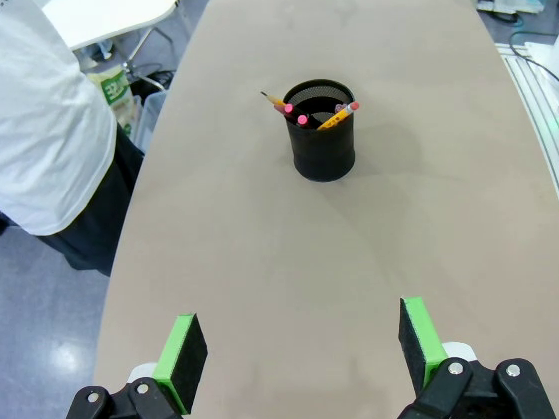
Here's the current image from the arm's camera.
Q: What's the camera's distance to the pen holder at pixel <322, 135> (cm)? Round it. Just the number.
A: 39
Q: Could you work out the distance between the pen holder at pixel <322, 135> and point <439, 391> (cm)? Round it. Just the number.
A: 33
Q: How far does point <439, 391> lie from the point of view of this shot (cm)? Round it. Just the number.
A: 8
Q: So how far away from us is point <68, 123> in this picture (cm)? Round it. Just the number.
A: 54
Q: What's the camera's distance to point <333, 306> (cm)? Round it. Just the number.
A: 38
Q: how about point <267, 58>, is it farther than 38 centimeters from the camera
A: Yes
